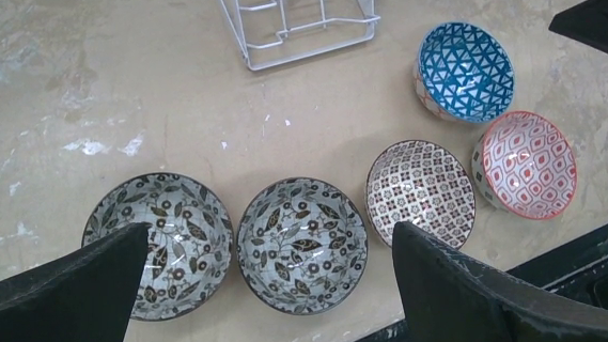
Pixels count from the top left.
[request] What forward distance along the gripper's pointing direction separates the fingertips from the pink-red bowl at (523, 158)? Roughly is fine.
[reply] 223 mm forward.
[request] How much does the wrist need to advance for the fingertips to be even with the blue bowl at (465, 73)? Roughly is fine.
[reply] Around 324 mm to go.
[request] How far does the blue bowl at (465, 73) sit to either side of the jaws? Roughly is fine.
[reply] 215 mm to the right, more or less.
[request] Where is the pink-red bowl at (523, 158) left-right relative to the gripper fingers, and how far? Roughly is fine.
[reply] My estimate is 262 mm to the right.
